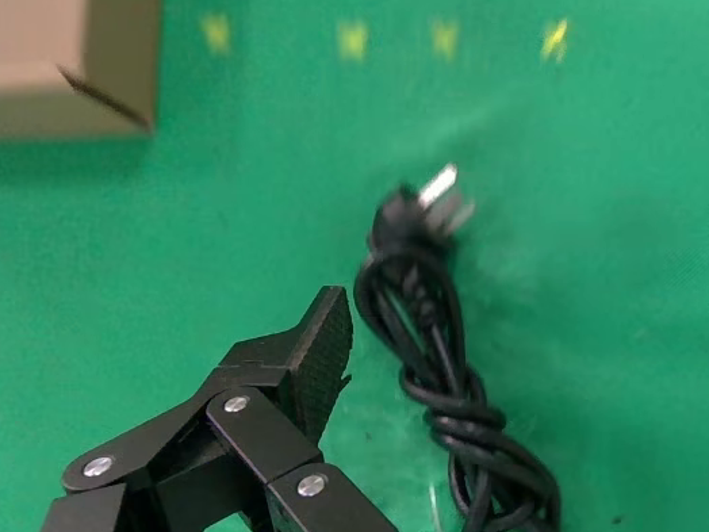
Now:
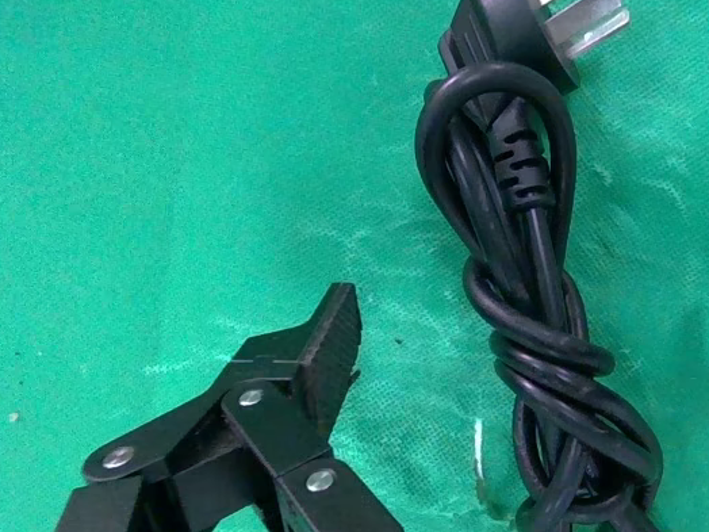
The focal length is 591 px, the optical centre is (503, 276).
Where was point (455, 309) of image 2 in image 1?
[404, 405]
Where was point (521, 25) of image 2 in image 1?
[411, 222]
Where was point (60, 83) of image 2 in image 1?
[133, 295]
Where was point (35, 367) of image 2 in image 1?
hidden
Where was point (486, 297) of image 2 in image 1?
[412, 385]
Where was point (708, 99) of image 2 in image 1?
[543, 244]
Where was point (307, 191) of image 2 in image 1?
hidden
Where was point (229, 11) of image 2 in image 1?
[241, 236]
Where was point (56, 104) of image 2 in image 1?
[130, 310]
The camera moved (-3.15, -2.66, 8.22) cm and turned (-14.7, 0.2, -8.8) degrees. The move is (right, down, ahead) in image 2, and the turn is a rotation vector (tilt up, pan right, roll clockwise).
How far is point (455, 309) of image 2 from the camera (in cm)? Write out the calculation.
Same point in image 1: (404, 405)
Lens distortion: small
Without the rotation = (404, 405) rotated by (14.7, -0.2, 8.8) degrees = (397, 236)
Disparity in y = 236 − 309 = -73 px
Pixels from centre = 236 − 276 = -40 px
Depth = (focal length × move down − pixels from centre × move ahead) / disparity = (591 × (-2.66) − (-40) × 8.22) / (-73) = (-1572.06 − (-328.8)) / (-73) = -1243.26 / (-73) = 17.0 cm
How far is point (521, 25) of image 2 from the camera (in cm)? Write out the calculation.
Same point in image 1: (411, 222)
Lens distortion: small
Without the rotation = (411, 222) rotated by (14.7, -0.2, 8.8) degrees = (425, 47)
Disparity in x = 425 − 521 = -96 px
Pixels from centre = 425 − 503 = -78 px
Depth = (focal length × move right − pixels from centre × move ahead) / disparity = (591 × (-3.15) − (-78) × 8.22) / (-96) = (-1861.65 − (-641.16)) / (-96) = -1220.49 / (-96) = 12.7 cm
